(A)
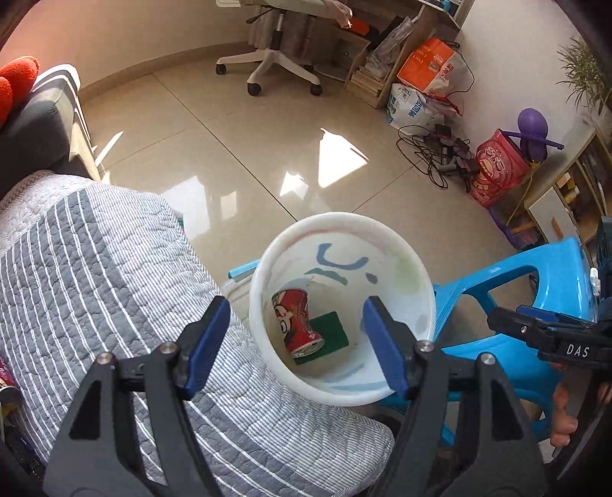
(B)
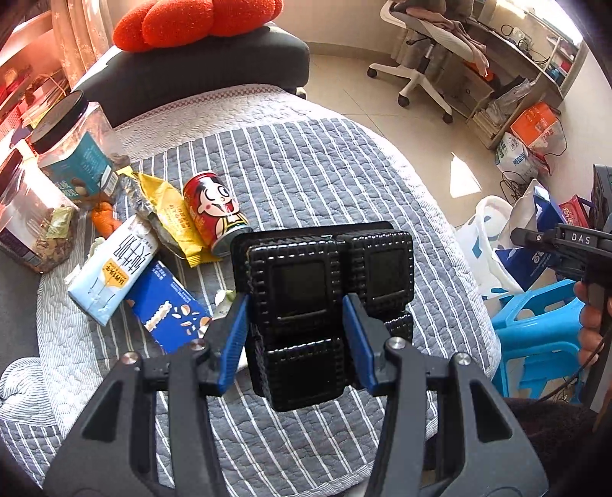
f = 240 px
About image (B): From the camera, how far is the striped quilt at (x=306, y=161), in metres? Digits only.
0.327
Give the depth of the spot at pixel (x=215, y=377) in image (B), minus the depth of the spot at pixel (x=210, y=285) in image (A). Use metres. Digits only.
-0.185
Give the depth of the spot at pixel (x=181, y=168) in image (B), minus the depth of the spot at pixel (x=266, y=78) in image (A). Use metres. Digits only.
-0.716
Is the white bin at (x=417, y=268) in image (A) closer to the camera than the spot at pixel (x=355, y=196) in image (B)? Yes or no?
yes
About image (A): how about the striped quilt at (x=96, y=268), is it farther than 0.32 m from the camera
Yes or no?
no
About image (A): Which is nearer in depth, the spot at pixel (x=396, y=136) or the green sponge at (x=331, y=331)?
green sponge at (x=331, y=331)
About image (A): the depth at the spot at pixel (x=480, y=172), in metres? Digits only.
0.835
